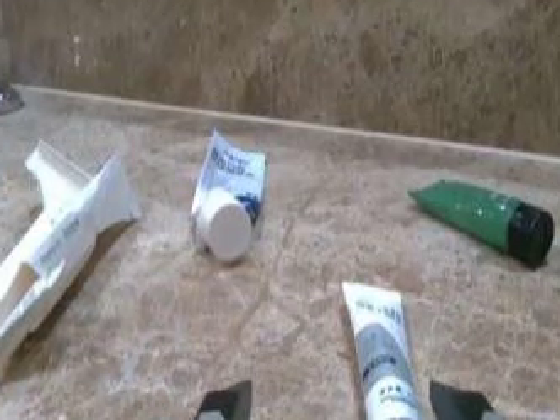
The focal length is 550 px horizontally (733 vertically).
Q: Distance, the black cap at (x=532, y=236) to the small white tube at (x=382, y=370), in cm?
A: 14.0
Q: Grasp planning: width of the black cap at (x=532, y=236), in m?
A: 0.027
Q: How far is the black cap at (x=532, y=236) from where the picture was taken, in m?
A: 0.325
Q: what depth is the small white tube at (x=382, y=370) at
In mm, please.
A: 236
